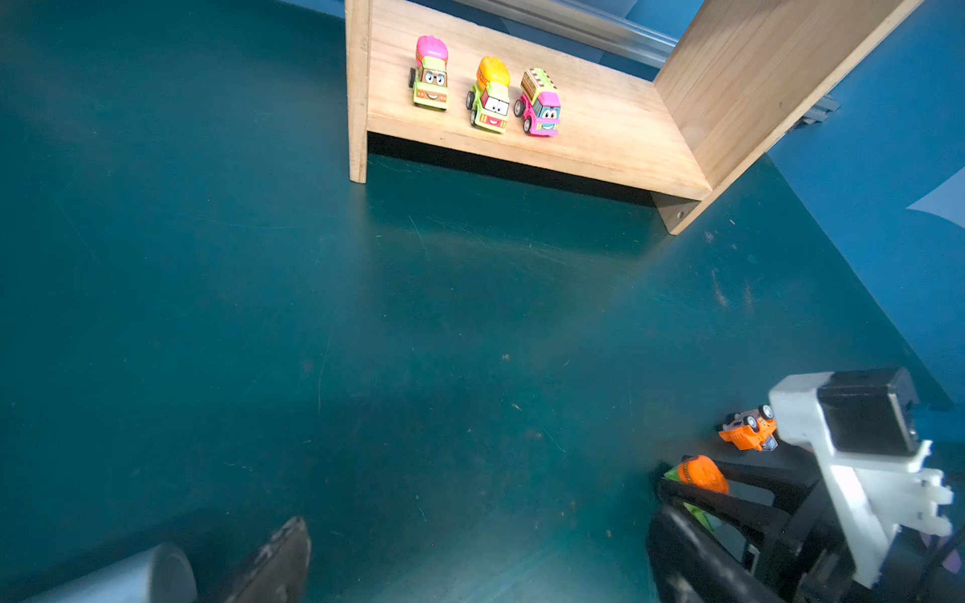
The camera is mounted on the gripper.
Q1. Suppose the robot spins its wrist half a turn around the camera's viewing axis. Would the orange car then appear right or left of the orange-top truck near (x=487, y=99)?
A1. Left

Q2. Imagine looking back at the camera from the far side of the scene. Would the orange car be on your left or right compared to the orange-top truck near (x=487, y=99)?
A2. Left

